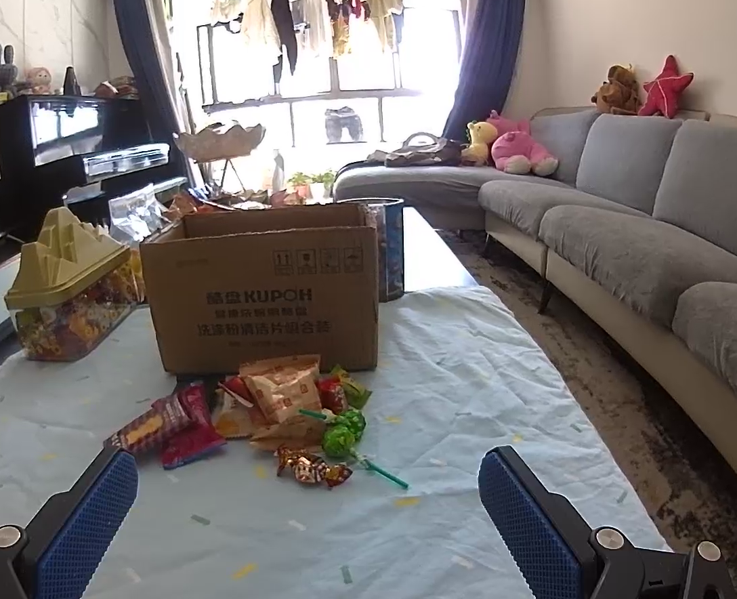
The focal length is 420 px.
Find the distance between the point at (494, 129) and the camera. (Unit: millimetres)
2525
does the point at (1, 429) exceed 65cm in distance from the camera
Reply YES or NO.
NO
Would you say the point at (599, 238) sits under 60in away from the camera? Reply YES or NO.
YES
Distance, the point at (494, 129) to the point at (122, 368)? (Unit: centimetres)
268.0
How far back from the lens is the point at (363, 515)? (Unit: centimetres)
25.4
